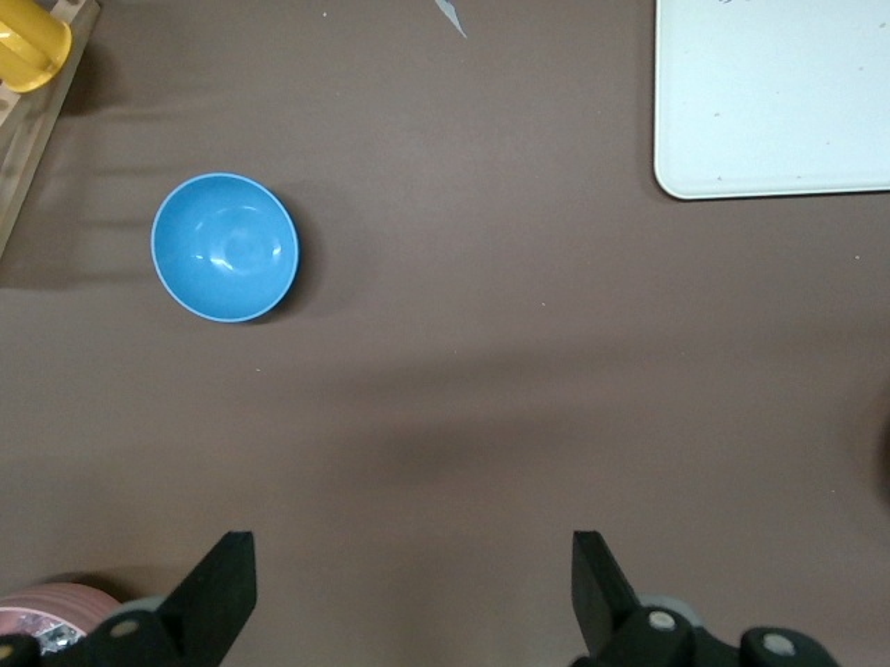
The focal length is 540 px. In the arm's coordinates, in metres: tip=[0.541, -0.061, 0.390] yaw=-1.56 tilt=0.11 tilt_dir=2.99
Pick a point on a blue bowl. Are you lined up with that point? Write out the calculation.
Blue bowl: pixel (224, 236)
Going straight down, the gripper lands at: (446, 325)
Offset right in the picture ~ -0.214 m
Offset up in the picture ~ 0.092 m
Picture right, in the arm's axes = (cos(yaw), sin(yaw)) = (cos(-1.56), sin(-1.56)) = (0.011, -1.000)
Picture up, in the arm's axes = (-sin(yaw), cos(yaw)) = (1.000, 0.011)
Move = offset right * picture right + offset up * picture up = -0.214 * (0.011, -1.000) + 0.092 * (1.000, 0.011) = (0.090, 0.215) m
New position = tip + move = (0.541, -0.061) + (0.090, 0.215) = (0.631, 0.154) m
Distance to move = sqrt(0.090**2 + 0.215**2) = 0.233 m
Lined up (within 0.02 m)? 0.233 >= 0.02, so no
